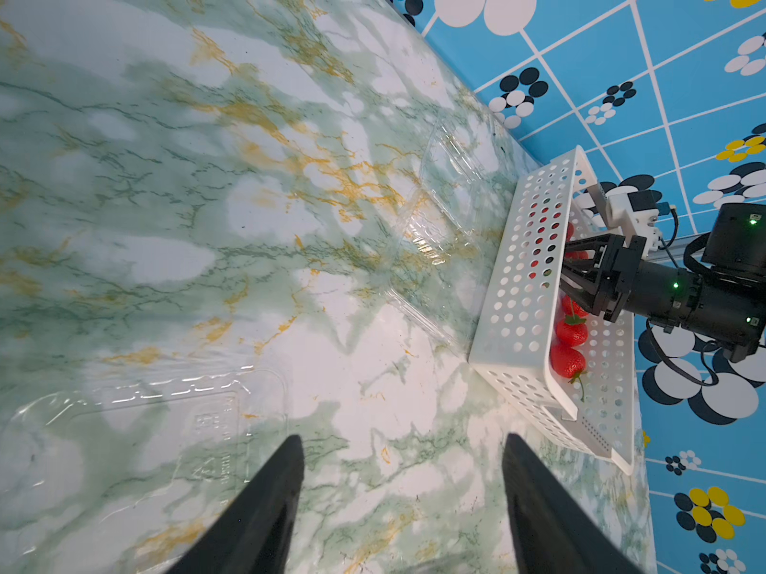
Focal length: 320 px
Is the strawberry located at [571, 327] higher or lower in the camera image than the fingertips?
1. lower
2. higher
2
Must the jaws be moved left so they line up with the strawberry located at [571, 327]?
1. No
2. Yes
1
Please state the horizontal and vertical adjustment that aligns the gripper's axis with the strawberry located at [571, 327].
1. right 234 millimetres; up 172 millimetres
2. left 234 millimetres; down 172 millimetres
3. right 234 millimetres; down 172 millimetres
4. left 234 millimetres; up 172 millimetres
3
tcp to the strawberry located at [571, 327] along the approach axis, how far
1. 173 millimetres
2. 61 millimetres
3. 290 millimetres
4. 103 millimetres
3
